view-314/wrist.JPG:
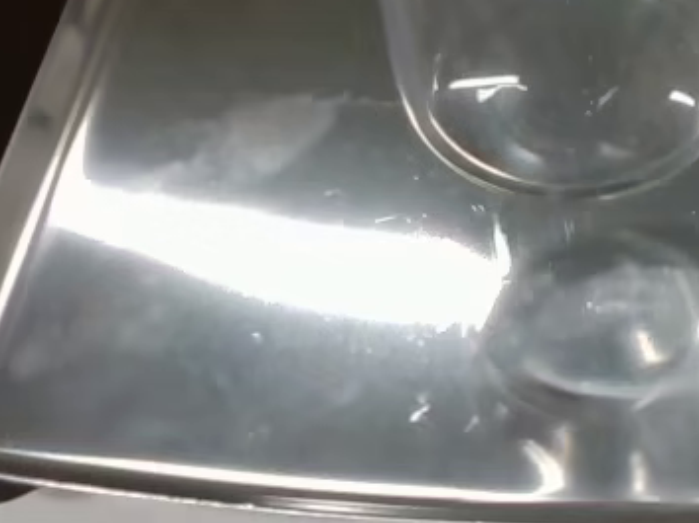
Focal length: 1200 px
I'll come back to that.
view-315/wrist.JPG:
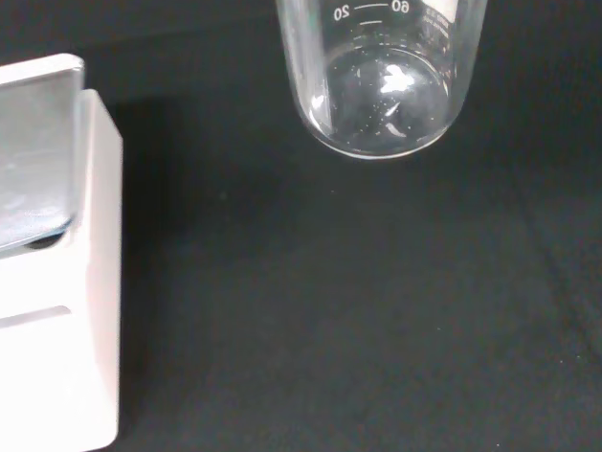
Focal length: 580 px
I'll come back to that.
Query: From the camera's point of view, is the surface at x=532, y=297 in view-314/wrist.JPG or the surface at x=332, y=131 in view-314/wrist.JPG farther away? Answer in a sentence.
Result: The surface at x=332, y=131 in view-314/wrist.JPG lies farther out.
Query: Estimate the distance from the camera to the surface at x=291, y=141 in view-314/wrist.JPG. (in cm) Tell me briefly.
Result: Maybe 22.4 cm.
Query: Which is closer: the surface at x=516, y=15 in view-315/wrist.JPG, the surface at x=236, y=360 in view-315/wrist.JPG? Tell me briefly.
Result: the surface at x=236, y=360 in view-315/wrist.JPG
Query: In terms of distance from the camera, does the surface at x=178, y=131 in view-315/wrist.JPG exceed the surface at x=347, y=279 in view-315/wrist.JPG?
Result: Yep
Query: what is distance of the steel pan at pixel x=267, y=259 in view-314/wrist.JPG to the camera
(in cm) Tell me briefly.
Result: Roughly 20.8 cm.
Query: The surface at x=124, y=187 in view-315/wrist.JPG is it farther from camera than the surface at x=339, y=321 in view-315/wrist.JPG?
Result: Yep
